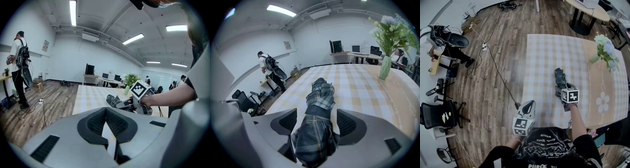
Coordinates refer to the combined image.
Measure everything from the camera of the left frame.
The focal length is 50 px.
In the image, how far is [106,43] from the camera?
2850 millimetres

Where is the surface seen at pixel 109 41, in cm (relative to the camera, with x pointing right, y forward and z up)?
(27.8, 301.9, 318.5)

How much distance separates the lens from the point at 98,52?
10.841 ft

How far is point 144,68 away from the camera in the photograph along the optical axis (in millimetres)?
5099

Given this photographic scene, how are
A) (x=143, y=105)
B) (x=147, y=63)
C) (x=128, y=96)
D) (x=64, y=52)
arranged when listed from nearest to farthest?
(x=143, y=105) < (x=128, y=96) < (x=64, y=52) < (x=147, y=63)

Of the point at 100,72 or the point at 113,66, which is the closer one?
the point at 100,72

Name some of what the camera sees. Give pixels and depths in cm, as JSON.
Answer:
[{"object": "umbrella", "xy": [114, 100], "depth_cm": 33.3}]

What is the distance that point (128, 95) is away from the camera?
64.0 centimetres

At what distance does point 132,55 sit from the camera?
4.309m

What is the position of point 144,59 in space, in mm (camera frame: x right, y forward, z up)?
(4011, 3970, 2445)

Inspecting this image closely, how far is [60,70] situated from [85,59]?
187.1 cm

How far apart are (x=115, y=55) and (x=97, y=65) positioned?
72.11 inches

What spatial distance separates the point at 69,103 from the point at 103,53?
381.8 cm

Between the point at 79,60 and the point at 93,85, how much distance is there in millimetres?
2003

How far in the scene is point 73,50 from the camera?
2.583 m

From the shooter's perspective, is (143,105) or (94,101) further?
(94,101)

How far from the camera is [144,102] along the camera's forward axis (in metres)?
0.183

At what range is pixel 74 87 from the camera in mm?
2456
